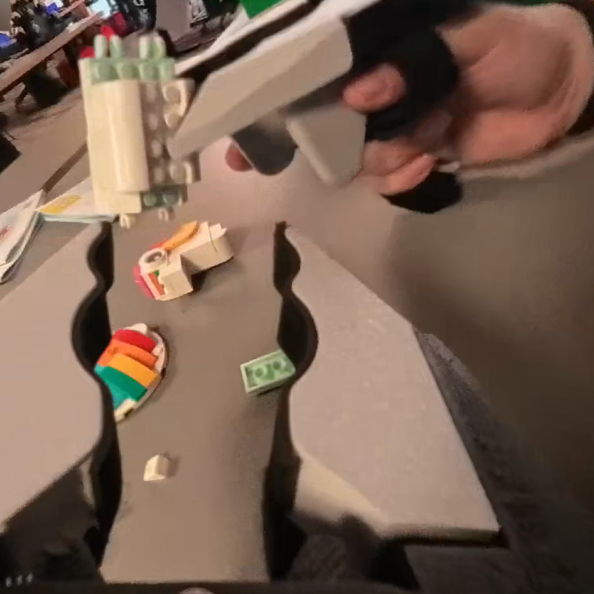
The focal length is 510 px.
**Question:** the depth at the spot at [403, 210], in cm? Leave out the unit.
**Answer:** 27.4

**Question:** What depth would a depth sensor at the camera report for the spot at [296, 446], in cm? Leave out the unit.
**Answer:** 7.5

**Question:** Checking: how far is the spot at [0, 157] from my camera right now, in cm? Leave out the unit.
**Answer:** 196.0

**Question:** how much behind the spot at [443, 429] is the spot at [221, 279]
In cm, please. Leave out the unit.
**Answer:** 19.7

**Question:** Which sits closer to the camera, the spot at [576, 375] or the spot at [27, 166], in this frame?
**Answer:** spot at [576, 375]

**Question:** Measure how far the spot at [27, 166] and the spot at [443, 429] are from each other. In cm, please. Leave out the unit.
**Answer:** 66.9

